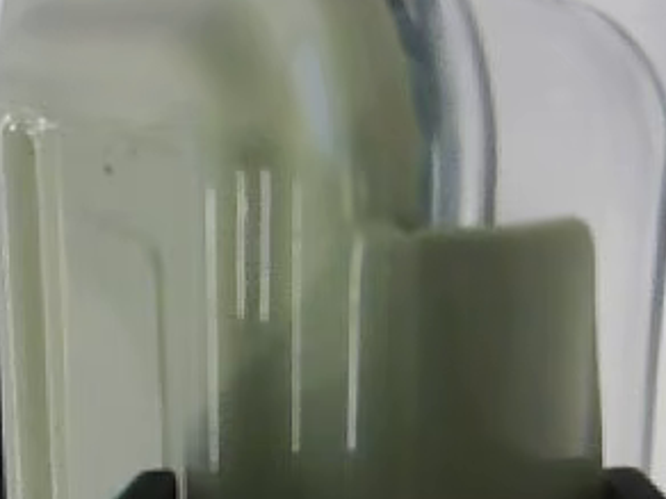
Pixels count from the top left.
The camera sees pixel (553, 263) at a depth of 97 millimeters.
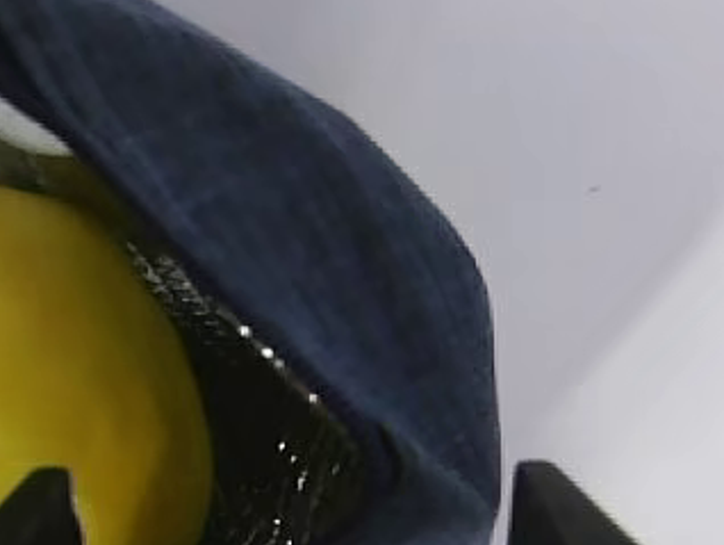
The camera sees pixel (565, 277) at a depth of 254 millimeters.
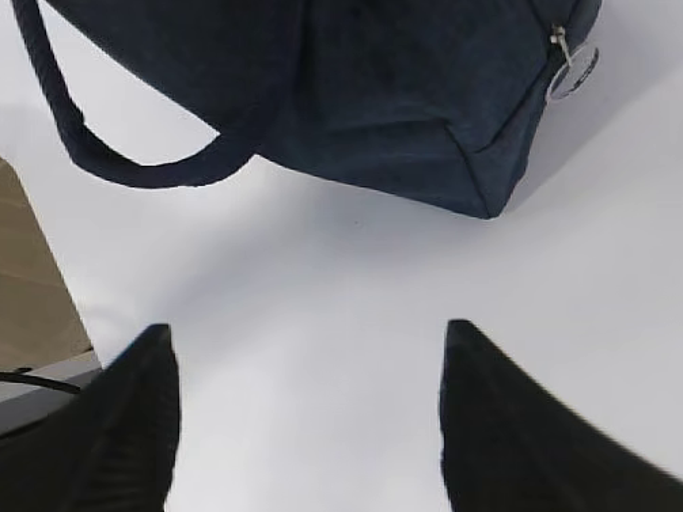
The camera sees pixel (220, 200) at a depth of 398 millimeters.
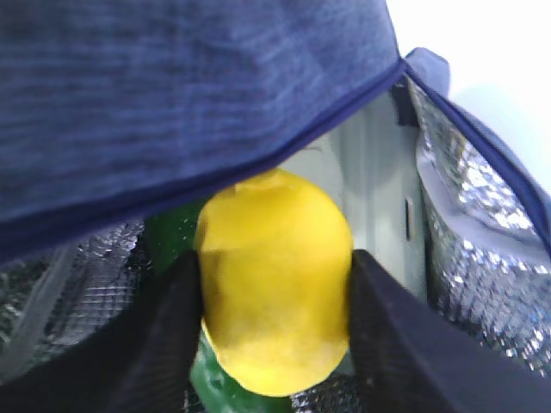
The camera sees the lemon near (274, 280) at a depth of 103 millimeters.
